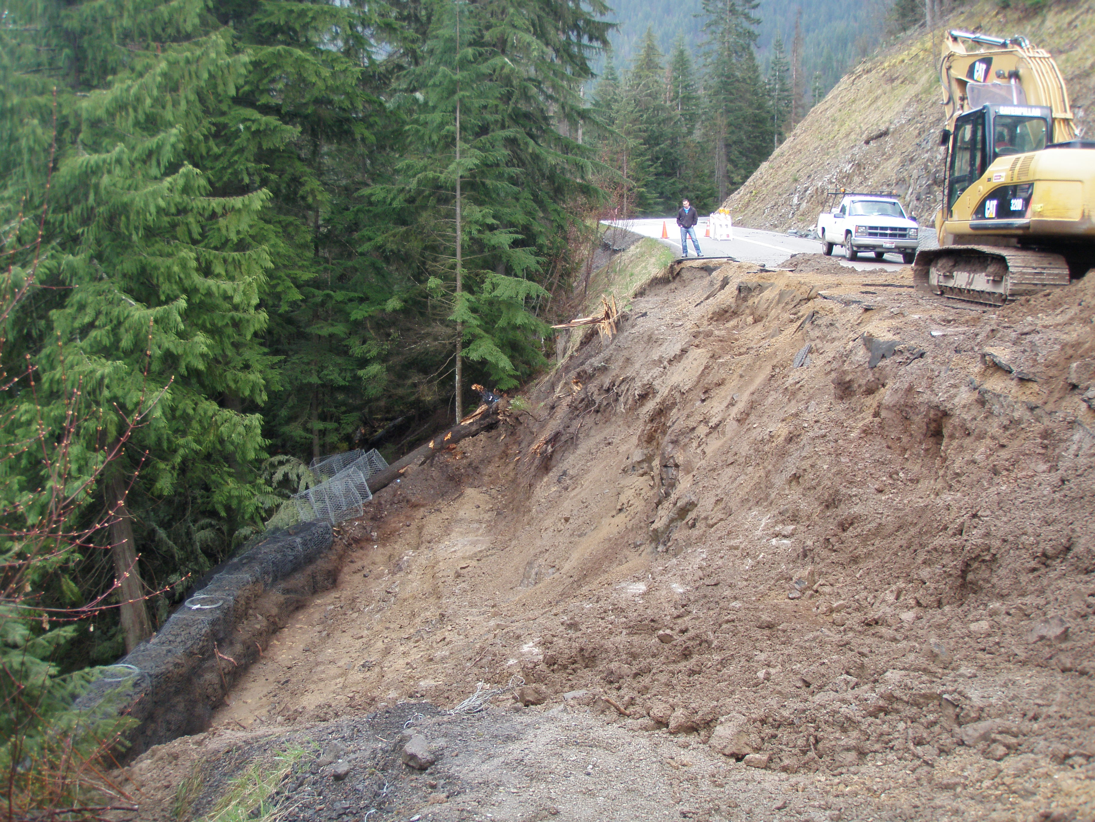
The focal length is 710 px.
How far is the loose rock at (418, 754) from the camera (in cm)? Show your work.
Edges: (418, 733), (418, 770)
Real size ≈ 23.3 cm
Apparent size = 770 − 733 = 37 px
Distance = focal length × real size ÷ apparent size = 710 × 23.3 ÷ 37 = 447.1 cm
